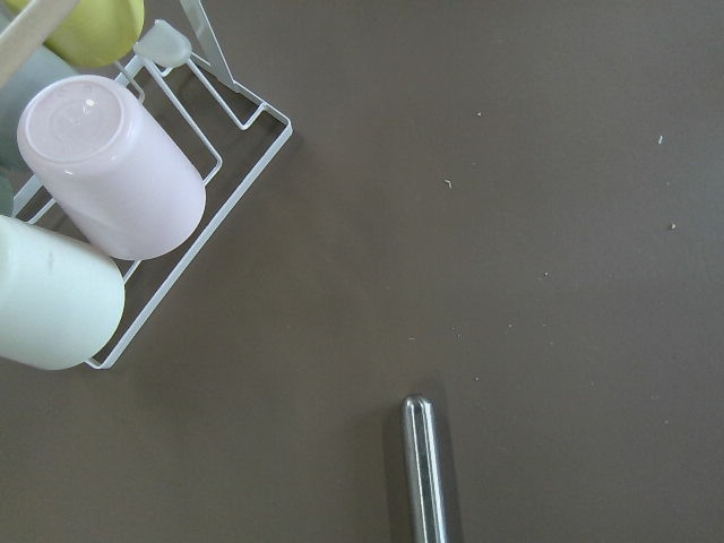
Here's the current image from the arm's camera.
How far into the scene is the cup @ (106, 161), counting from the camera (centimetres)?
24.0 centimetres

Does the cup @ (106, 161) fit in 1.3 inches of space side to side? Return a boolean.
False

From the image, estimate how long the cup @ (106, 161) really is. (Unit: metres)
0.101 metres

